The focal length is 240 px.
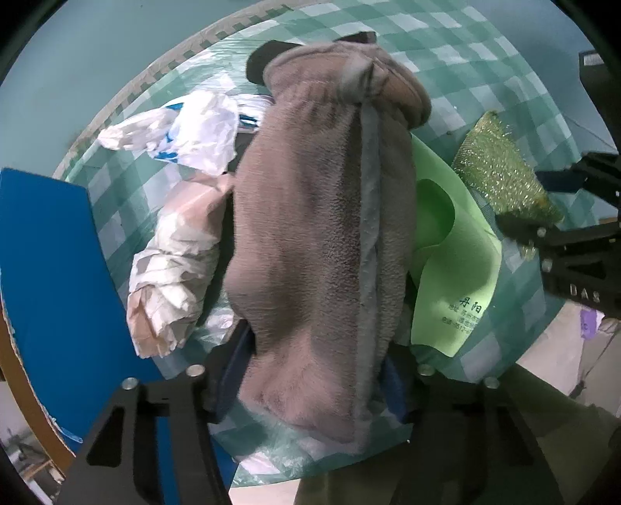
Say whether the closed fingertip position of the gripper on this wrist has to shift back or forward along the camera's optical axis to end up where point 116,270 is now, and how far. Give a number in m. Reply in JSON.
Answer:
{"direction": "forward", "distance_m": 0.034}

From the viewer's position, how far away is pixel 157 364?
15.8 centimetres

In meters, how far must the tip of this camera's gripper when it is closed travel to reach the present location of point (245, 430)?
0.114

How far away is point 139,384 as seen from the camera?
63 millimetres

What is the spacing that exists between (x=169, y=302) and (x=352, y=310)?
0.112 metres

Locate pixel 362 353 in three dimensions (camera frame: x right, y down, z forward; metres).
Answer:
(0.021, 0.036, 0.087)

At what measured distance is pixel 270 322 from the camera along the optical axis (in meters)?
0.102

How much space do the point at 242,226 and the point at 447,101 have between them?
192 millimetres

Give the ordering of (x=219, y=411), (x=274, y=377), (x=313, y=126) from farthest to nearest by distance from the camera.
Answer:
(x=274, y=377)
(x=313, y=126)
(x=219, y=411)

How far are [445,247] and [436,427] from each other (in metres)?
0.097

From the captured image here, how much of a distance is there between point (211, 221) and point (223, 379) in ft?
0.299

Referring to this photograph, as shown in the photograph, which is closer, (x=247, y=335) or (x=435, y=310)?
(x=247, y=335)

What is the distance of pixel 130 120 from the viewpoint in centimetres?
12.8

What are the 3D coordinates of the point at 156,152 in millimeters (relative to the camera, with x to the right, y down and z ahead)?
(-106, -76, 128)

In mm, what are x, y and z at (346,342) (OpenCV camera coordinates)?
(14, 31, 89)

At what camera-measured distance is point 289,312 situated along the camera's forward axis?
10.1 cm

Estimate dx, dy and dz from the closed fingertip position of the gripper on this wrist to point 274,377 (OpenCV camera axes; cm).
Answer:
(-1.7, 2.2, -2.4)

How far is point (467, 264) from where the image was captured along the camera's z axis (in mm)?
117

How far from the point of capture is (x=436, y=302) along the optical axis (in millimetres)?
120

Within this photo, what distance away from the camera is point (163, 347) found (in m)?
0.130

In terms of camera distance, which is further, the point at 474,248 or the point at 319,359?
the point at 474,248

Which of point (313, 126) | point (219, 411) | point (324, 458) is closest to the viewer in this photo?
point (219, 411)

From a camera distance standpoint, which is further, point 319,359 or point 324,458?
point 324,458

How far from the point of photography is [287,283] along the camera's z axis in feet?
0.317

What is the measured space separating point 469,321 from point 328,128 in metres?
0.131

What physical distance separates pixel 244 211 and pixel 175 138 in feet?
0.299

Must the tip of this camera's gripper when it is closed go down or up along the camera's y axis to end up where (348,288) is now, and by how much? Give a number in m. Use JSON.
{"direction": "up", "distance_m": 0.025}
